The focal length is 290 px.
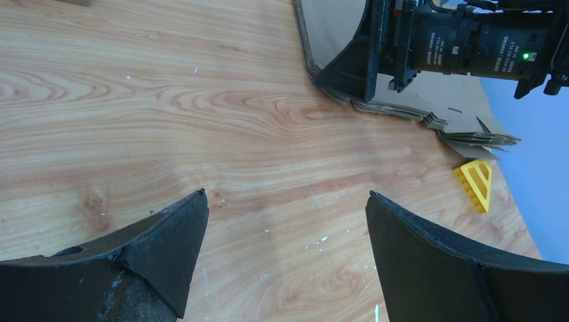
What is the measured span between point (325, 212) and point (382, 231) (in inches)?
7.89

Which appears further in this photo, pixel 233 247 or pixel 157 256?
pixel 233 247

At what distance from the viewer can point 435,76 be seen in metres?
0.602

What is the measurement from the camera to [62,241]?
187 millimetres

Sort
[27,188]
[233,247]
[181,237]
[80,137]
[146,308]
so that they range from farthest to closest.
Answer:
[233,247] → [80,137] → [27,188] → [181,237] → [146,308]

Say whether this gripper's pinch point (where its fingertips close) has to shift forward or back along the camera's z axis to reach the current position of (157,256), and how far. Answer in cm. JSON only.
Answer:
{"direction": "back", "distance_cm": 5.9}

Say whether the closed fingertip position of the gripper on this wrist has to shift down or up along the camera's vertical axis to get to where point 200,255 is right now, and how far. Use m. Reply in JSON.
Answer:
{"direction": "down", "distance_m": 0.057}

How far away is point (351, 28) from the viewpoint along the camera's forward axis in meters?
0.466

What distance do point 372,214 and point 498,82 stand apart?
30.18 inches

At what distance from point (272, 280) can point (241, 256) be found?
0.122ft

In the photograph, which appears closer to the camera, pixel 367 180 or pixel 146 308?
pixel 146 308

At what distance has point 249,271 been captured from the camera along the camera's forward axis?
25.1cm

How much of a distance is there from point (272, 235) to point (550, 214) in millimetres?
706

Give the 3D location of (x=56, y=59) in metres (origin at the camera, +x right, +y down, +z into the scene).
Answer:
(-0.181, -0.081, 0.222)

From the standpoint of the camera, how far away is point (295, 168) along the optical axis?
1.049 feet

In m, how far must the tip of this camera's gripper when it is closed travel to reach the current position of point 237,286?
0.132

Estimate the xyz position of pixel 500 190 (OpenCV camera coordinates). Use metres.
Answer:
(0.459, 0.058, 0.625)

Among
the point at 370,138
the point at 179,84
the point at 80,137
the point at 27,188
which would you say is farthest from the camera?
the point at 370,138

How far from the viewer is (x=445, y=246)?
82 mm

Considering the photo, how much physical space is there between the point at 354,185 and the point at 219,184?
0.178 meters

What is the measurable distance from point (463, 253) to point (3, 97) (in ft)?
0.911

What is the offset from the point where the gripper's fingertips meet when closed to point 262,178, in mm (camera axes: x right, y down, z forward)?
(-26, -2, 142)

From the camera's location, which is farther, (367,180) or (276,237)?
(367,180)

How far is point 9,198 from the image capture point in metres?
0.180

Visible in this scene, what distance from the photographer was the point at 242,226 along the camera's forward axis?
0.262 m

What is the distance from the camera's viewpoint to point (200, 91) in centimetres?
28.5

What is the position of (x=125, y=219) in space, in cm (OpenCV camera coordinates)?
(-12.1, 4.1, 21.2)
